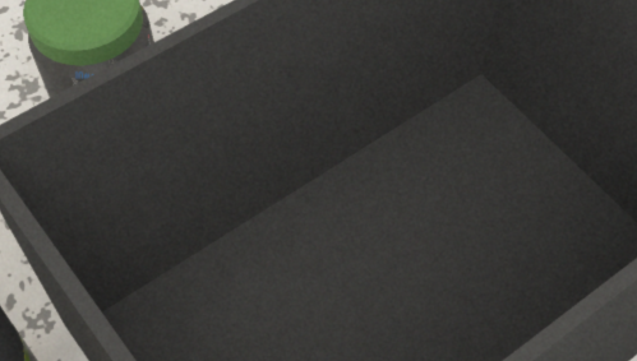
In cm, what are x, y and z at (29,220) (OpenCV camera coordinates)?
(-10.7, 1.5, 36.4)

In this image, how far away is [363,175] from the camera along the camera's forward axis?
573mm

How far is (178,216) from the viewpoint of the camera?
0.506 meters

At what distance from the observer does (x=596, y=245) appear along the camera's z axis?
0.546 meters

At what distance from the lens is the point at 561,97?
0.554 m

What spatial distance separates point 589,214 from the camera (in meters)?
0.557

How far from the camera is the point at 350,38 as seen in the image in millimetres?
490

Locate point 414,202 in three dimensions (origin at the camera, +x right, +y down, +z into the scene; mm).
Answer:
(56, 13, 563)

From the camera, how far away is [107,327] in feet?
1.117

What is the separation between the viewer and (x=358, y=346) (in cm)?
51.4

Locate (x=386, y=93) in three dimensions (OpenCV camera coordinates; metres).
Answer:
(0.039, -0.049, 0.554)

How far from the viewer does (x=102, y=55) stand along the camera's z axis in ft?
1.558
